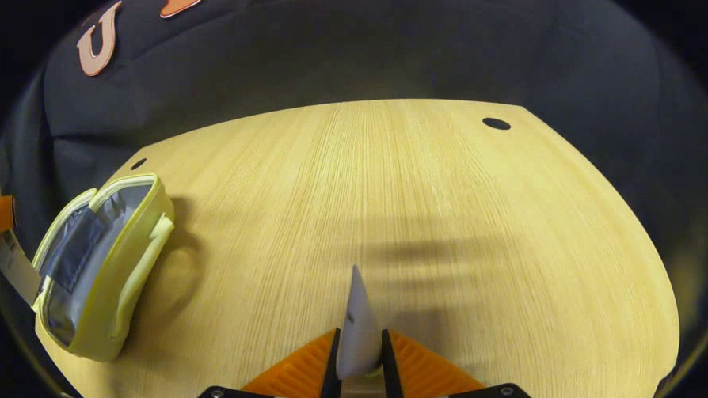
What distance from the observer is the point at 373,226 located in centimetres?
24.5

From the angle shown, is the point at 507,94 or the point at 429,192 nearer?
the point at 429,192

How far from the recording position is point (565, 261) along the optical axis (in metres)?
0.177

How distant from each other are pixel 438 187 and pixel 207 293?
27.6cm

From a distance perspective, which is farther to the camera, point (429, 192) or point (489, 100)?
point (489, 100)

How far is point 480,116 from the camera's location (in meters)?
0.416

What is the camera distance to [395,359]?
9.8 centimetres

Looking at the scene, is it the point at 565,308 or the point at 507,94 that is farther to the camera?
the point at 507,94

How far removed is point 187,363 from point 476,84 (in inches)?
26.33

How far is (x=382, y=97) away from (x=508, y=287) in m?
0.469

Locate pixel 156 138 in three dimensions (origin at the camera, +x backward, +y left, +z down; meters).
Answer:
(-0.571, 0.582, -0.225)

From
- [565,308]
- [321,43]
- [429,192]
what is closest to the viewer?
[565,308]

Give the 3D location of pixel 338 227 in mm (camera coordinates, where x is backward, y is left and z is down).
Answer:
(-251, 15, 32)

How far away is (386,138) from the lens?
1.238 feet

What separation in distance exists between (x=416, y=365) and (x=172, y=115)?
74.2 cm

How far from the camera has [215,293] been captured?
203 mm

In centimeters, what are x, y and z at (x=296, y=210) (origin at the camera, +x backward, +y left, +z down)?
(-27.9, 6.4, 1.3)

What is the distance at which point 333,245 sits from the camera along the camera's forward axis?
233 millimetres

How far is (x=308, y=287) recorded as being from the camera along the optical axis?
20.0 cm

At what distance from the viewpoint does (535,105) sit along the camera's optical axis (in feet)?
1.474

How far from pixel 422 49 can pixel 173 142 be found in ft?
2.109

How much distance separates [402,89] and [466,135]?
0.200 m

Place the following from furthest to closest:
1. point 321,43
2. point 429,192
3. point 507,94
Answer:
point 507,94, point 321,43, point 429,192
